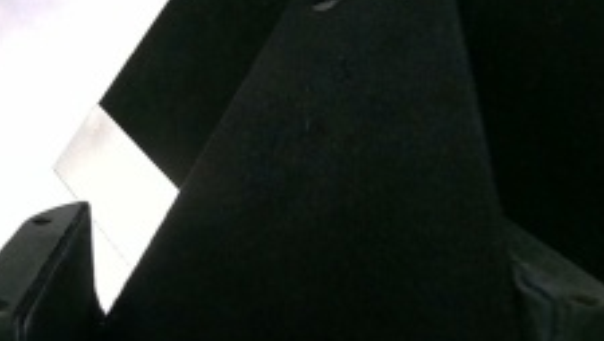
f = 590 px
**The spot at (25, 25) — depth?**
approx. 212 millimetres

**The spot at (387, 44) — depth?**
approx. 101 millimetres

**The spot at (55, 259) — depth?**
approx. 76 millimetres

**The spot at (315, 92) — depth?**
approx. 98 millimetres

